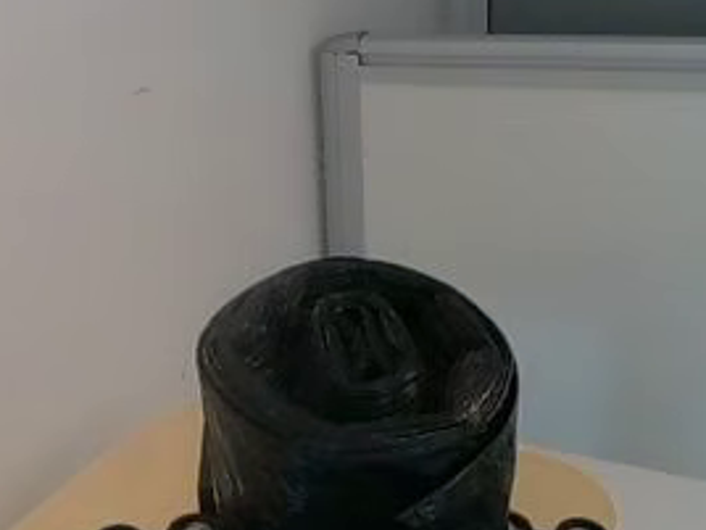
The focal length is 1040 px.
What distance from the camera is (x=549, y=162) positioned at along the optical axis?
0.79 m

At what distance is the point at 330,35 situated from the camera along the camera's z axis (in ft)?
2.77

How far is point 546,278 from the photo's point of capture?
0.82 m

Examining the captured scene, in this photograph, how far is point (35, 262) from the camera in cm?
55.1

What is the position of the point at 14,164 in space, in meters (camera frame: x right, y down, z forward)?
(-0.171, -0.050, 0.527)

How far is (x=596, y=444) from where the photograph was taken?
33.51 inches

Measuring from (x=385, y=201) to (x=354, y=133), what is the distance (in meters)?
0.06

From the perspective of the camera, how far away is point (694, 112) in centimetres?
73.5

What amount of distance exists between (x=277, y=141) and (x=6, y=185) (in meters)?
0.29

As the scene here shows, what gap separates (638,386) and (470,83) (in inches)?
10.62

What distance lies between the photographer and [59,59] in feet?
1.81

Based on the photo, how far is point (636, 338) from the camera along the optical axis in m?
0.81

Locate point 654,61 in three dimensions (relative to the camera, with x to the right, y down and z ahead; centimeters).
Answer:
(20.8, -13.8, 73.5)

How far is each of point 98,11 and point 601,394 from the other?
0.49 m

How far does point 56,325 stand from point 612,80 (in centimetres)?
42.3

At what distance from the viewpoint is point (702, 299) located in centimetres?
77.5

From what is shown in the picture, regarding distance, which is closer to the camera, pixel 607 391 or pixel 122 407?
pixel 122 407

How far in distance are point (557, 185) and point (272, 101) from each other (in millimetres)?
221

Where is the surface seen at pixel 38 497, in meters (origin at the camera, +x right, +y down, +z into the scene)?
(-0.177, 0.130, 0.571)
